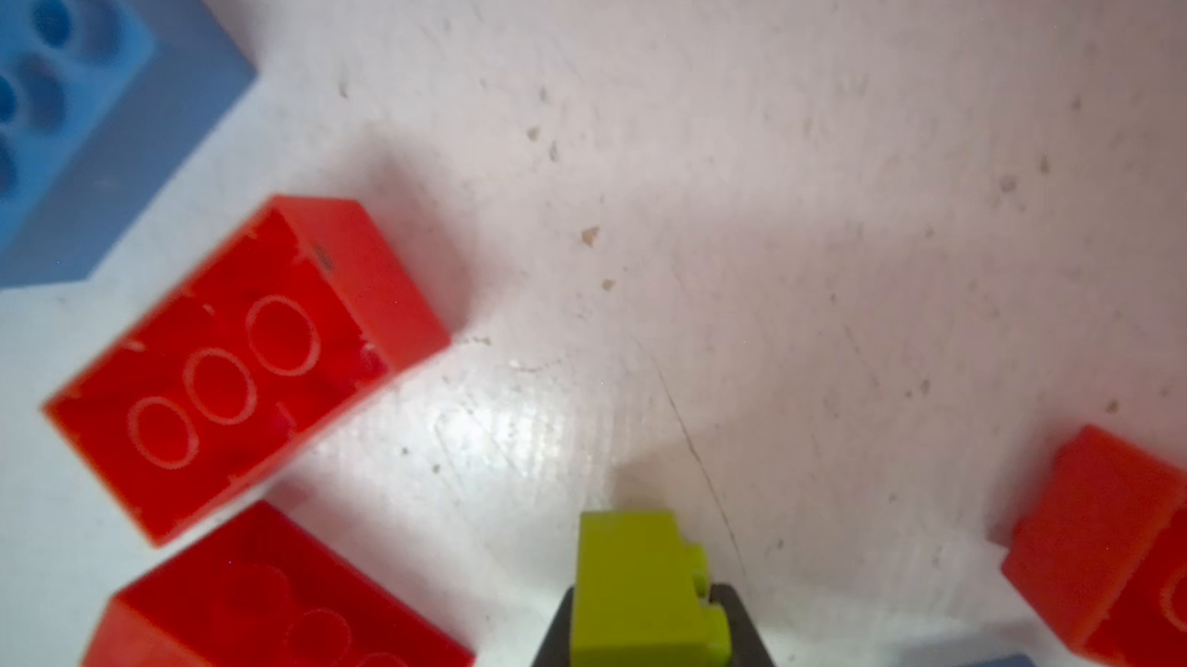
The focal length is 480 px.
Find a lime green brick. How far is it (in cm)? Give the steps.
Location: (647, 633)
Edges: (571, 640), (728, 640)
Apparent size = 728 - 571 = 157 px
True size ≈ 2.4 cm
Distance from the camera = focal length * true size / apparent size = 480 * 2.4 / 157 = 7.3 cm
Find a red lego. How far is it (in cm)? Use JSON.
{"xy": [256, 645], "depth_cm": 9.4}
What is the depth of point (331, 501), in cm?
11.3
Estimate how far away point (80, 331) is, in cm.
11.0
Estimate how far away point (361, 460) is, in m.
0.110
